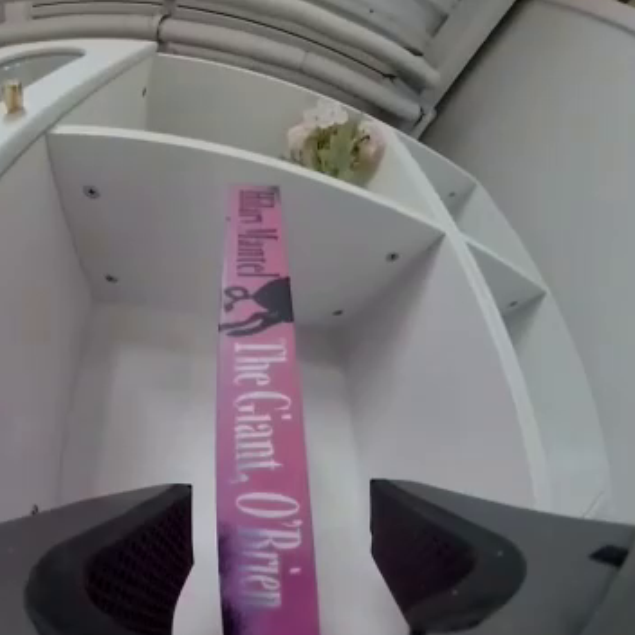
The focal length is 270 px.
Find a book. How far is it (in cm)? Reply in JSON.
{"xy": [262, 423], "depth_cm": 8.3}
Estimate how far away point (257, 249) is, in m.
0.111
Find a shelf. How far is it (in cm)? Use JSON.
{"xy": [138, 165], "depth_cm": 20.1}
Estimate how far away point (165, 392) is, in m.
0.338
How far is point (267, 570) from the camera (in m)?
0.062
